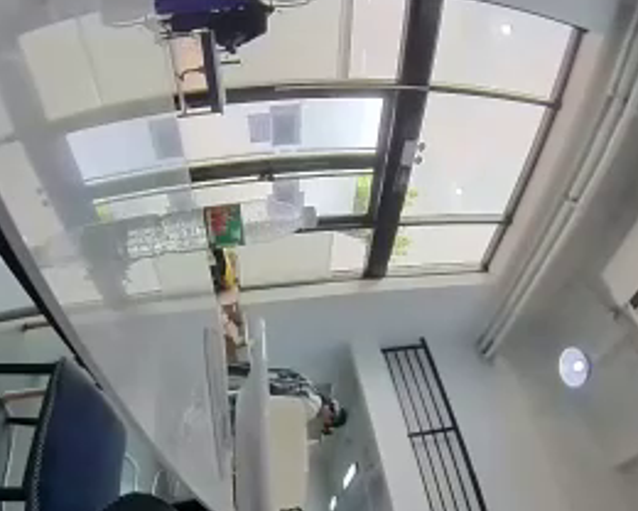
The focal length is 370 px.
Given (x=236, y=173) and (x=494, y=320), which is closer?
(x=236, y=173)

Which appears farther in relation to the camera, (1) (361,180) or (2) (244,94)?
(1) (361,180)

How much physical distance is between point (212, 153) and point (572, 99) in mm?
4241

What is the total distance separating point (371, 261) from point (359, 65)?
2.526 metres

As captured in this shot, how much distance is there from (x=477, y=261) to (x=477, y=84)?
8.925 ft

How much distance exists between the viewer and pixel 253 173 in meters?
4.229

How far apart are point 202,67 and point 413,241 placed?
3470 millimetres

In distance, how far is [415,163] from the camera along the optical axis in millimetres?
4590

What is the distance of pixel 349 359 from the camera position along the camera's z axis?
5812 mm

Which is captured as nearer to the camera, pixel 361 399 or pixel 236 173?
pixel 236 173

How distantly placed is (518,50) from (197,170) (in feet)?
12.322

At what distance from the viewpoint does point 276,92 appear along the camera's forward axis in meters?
3.744

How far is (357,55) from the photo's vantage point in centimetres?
373.3

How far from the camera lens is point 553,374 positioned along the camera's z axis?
5.255 m

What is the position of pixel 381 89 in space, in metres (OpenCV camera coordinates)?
(0.665, -1.741, 3.963)

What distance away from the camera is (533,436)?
188.94 inches

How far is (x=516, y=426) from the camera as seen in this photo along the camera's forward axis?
16.173 ft

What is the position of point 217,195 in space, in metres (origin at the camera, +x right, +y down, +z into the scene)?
(-1.154, -0.724, 4.291)

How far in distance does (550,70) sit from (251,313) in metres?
4.810

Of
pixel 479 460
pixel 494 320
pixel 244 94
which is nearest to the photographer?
pixel 244 94

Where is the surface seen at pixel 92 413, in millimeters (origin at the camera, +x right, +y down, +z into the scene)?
(-562, 371, 753)

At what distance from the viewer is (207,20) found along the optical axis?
2.735m

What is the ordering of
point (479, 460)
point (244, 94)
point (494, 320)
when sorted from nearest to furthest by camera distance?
point (244, 94), point (479, 460), point (494, 320)
